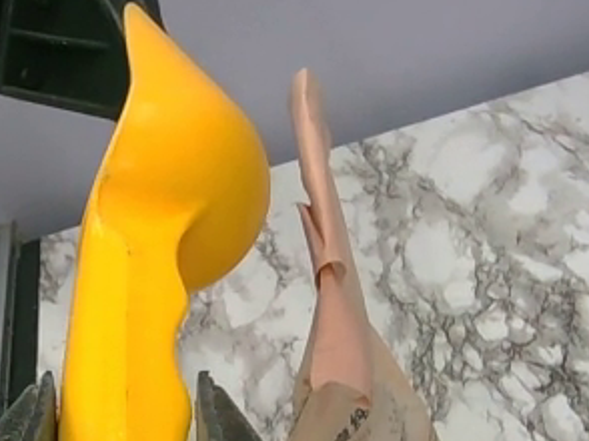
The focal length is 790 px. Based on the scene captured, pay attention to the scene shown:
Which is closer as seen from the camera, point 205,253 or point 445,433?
point 205,253

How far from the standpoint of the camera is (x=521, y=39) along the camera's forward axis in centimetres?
85.6

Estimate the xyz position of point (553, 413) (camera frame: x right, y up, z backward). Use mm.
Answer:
(168, -127, -536)

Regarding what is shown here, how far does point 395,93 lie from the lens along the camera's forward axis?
2.804 feet

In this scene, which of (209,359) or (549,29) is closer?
(209,359)

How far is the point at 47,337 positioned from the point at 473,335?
360 millimetres

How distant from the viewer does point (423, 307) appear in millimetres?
633

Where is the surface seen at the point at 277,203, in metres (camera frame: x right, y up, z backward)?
(-0.018, 0.015, -0.776)

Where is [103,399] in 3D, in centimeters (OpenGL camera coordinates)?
(-3.1, -2.9, -12.4)

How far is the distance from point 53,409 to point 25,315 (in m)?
0.625

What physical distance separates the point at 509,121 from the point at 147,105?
673 mm

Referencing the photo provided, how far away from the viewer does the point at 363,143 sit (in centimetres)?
82.9

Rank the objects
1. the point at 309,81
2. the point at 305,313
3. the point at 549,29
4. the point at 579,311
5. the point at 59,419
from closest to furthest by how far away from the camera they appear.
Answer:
the point at 59,419 < the point at 309,81 < the point at 579,311 < the point at 305,313 < the point at 549,29

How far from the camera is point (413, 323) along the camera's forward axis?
0.620 metres

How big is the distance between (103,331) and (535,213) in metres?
0.606

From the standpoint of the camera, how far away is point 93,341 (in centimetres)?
13.6

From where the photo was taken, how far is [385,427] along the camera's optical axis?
1.251 ft

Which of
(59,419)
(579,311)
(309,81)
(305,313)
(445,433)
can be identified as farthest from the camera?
(305,313)

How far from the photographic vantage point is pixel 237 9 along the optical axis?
765 mm

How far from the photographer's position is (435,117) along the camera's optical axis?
2.757 ft

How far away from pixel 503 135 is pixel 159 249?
2.212 feet

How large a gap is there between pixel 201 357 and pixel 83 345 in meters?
0.502
